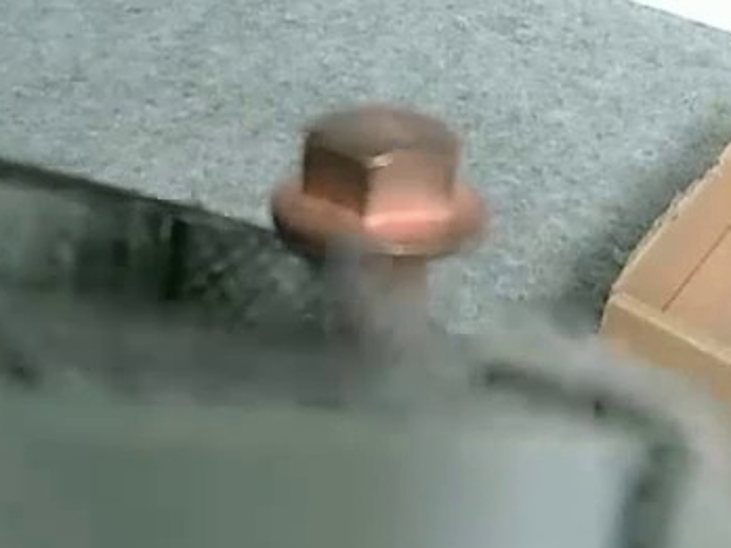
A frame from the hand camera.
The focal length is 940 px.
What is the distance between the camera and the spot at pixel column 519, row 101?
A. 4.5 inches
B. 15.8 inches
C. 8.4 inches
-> B
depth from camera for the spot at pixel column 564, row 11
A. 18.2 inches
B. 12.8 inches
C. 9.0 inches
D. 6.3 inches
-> A
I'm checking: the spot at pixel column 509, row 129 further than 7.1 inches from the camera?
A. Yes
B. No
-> A
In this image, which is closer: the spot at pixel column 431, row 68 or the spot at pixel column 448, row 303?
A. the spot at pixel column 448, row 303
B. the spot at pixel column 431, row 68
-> A
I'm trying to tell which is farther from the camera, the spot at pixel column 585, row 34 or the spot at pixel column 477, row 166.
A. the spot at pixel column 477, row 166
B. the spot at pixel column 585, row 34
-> B
